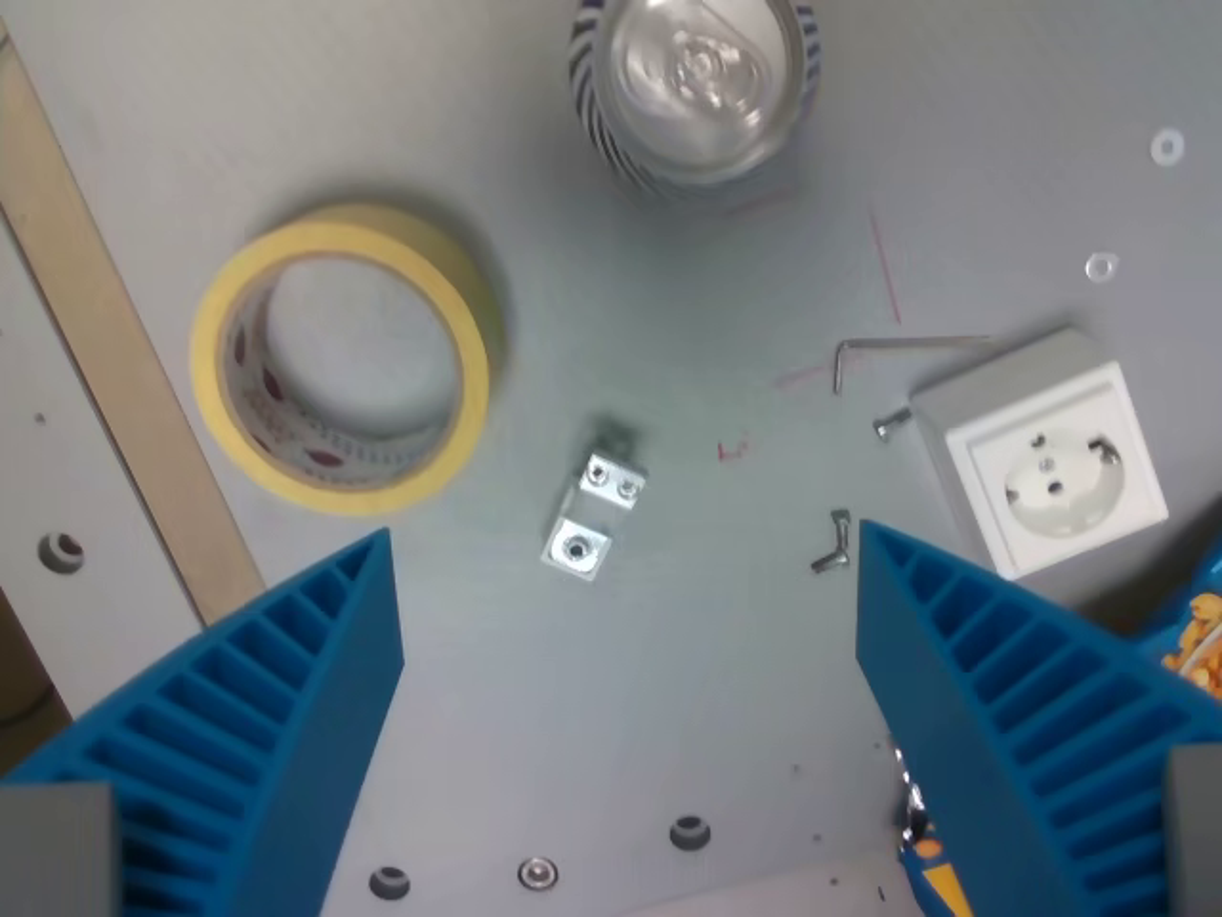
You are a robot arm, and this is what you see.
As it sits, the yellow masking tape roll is 2 in tall.
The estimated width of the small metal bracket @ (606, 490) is 1 in.
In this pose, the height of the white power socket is 2 in.
